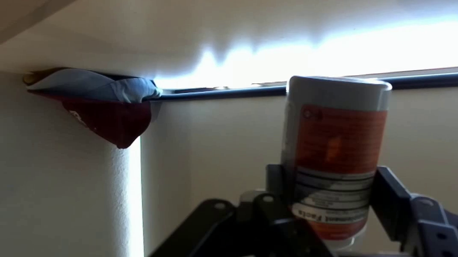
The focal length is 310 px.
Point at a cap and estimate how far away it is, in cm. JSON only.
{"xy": [112, 121], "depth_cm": 72.9}
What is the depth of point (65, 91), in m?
0.638
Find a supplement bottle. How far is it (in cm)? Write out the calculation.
Position in the image: (338, 155)
Endpoints: (281, 158), (376, 166)
Size in pixels = √((376 − 281)² + (166 − 158)²) = 95 px
Real size ≈ 4.5 cm
Depth = focal length × real size / size in pixels = 310 × 4.5 / 95 = 14.7 cm
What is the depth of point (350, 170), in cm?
14.1
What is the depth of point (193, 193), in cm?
79.9
